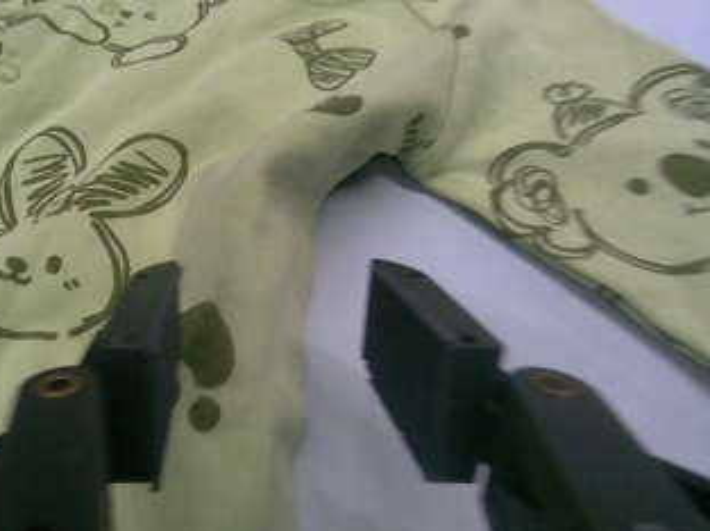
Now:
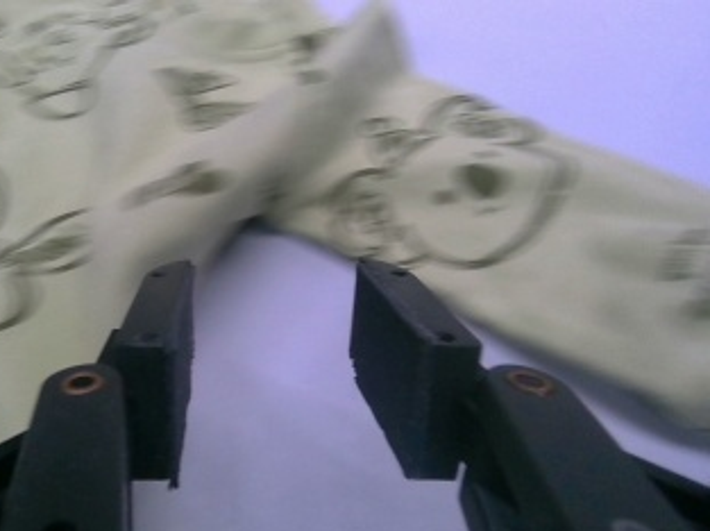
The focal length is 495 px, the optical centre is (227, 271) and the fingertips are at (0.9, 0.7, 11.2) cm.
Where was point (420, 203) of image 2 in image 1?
[605, 188]
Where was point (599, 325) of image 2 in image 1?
out of view
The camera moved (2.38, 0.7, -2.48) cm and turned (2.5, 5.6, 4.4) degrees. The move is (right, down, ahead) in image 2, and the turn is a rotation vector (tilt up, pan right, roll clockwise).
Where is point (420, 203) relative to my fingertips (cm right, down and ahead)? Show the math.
Match in image 1: (605, 188)
Lens distortion: small
Without the rotation = (605, 188) rotated by (-2.5, -5.6, -4.4) degrees = (525, 190)
Disparity in x = 525 - 420 = 105 px
Pixels from centre = 525 - 227 = 298 px
Depth = (focal length * move right - pixels from centre * move ahead) / disparity = (495 * 2.38 - 298 * (-2.48)) / 105 = (1178.1 - (-739.04)) / 105 = 1917.14 / 105 = 18.3 cm
Right of the camera = (x - centre x) * depth / focal length = (420 - 227) * 18.3 / 495 = 7.1 cm
Down from the camera = (y - centre y) * depth / focal length = (203 - 271) * 18.3 / 495 = -2.5 cm
From the fingertips = (right, down, depth) - fingertips = (7.1, -2.5, 18.3) - (0.9, 0.7, 11.2) = (6.2, -3.2, 7.1) cm
Would the fingertips close on that exact spot? no
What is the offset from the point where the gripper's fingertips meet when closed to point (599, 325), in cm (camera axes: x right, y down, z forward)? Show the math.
Match in image 1: out of view, so can't triangulate
Depth by eye ≈ 14.0 cm
Right of the camera = (x - centre x) * depth / focal length = (599 - 227) * 14.0 / 495 = 10.5 cm
Down from the camera = (y - centre y) * depth / focal length = (325 - 271) * 14.0 / 495 = 1.5 cm
From the fingertips = (right, down, depth) - fingertips = (10.5, 1.5, 14.0) - (0.9, 0.7, 11.2) = (9.6, 0.8, 2.8) cm
Would the fingertips close on that exact spot? no
